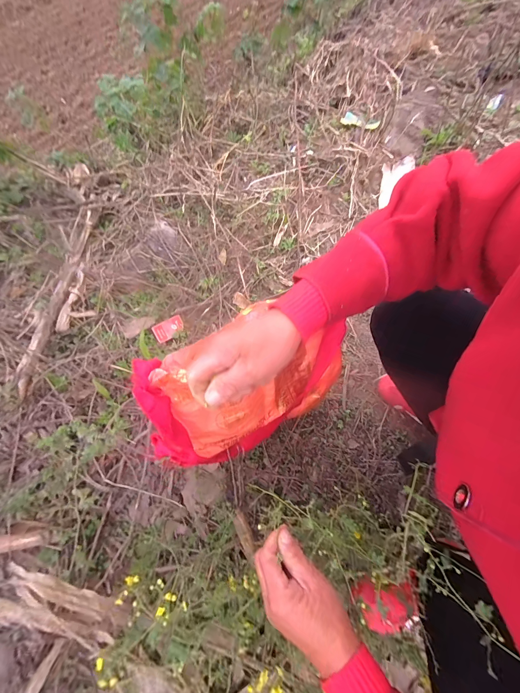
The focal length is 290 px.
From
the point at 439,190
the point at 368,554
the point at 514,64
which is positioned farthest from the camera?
the point at 514,64

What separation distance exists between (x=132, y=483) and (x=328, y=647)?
0.55 m

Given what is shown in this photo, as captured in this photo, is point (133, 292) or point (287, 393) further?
point (133, 292)

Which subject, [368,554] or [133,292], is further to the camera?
[133,292]

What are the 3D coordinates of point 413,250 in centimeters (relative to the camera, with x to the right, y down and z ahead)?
(14.0, -8.7, 26.5)

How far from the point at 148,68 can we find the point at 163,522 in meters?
1.71

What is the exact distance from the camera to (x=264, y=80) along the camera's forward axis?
54.11 inches

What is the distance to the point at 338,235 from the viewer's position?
91.6cm

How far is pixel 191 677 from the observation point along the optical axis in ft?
1.51

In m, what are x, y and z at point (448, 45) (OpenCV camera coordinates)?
(0.844, -1.345, 1.297)

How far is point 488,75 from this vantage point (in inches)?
45.74

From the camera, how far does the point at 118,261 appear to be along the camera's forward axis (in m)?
0.85

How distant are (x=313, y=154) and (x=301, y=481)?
104.8cm

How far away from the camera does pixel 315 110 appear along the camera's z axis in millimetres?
1154

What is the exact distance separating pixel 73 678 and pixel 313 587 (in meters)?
0.56

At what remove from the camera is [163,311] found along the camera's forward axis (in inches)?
33.00

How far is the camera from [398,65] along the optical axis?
46.25 inches

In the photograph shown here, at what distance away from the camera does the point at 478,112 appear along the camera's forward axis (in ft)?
3.52

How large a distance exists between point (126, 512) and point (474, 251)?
0.77 meters

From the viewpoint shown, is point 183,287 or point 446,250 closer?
point 446,250

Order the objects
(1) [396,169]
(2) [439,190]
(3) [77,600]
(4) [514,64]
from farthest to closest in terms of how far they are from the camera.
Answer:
(4) [514,64] → (1) [396,169] → (3) [77,600] → (2) [439,190]

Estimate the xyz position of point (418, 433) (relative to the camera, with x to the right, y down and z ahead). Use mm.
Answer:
(375, 205, 684)

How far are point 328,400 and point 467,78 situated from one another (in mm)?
1448
